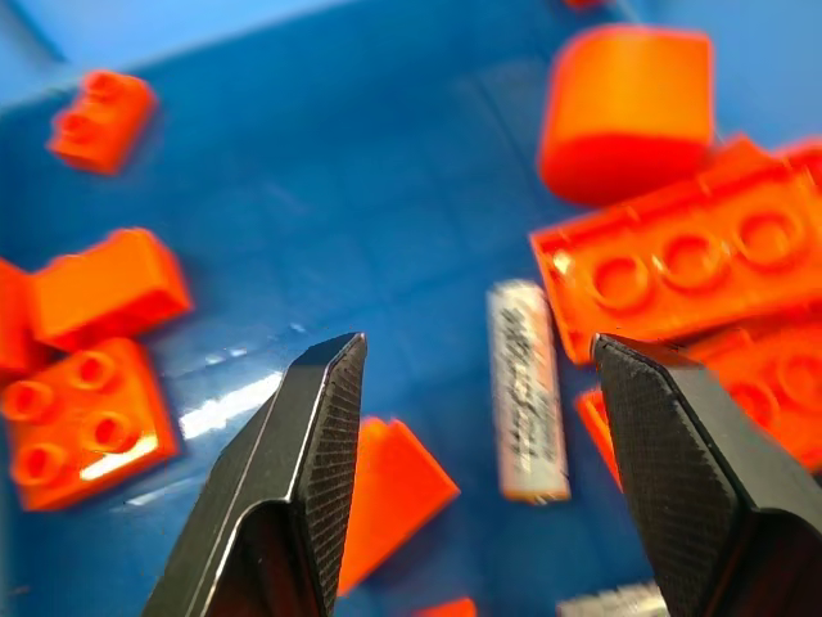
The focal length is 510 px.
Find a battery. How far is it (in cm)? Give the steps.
Location: (528, 388)
Edge pixels: (516, 281), (536, 502)
Span in pixels = sqrt((536 - 516)**2 + (502 - 281)**2) = 222 px
Actual span ~ 5.3 cm
Depth = focal length * actual span / span in pixels = 510 * 5.3 / 222 = 12.2 cm
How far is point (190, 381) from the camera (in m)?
0.136
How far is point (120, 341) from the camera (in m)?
0.133
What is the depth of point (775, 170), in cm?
11.1
